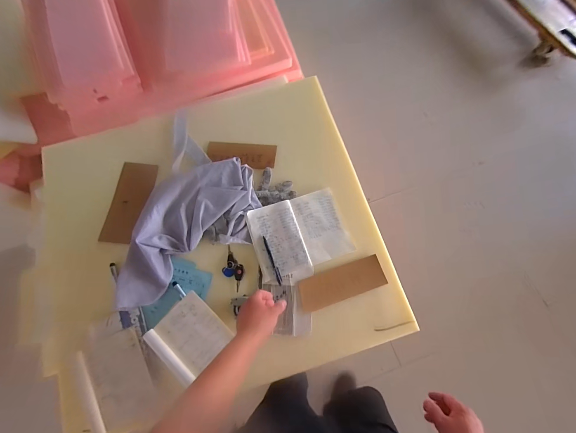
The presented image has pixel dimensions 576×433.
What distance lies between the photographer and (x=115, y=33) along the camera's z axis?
102.2 centimetres

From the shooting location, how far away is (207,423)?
35.5cm

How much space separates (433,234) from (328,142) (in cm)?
96.1

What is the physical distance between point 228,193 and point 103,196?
564mm

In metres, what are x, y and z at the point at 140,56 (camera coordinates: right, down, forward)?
(-0.585, -0.634, 1.064)

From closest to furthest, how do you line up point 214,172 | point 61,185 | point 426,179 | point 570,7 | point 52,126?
point 214,172 → point 61,185 → point 52,126 → point 426,179 → point 570,7

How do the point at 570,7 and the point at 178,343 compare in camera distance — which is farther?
the point at 570,7

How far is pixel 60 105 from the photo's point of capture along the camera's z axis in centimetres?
99.8

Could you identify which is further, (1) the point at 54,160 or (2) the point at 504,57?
(2) the point at 504,57

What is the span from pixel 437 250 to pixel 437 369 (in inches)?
23.97

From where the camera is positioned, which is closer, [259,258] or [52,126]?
[259,258]

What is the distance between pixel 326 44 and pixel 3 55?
138.7cm

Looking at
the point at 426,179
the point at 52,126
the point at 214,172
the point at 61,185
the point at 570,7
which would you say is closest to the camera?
the point at 214,172

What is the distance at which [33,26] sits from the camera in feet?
3.399

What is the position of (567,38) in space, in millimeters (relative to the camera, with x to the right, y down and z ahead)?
(1641, -1043, 1576)

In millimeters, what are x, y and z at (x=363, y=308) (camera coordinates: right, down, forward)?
(200, 244, 713)

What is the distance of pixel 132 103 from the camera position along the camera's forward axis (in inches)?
43.52

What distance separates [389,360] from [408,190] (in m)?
0.891

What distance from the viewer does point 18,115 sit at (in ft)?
3.688

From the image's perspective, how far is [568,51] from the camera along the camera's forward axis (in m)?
1.565

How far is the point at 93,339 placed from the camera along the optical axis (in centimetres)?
64.8

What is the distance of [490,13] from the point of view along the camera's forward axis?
1.794 m

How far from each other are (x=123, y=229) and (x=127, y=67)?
674 millimetres
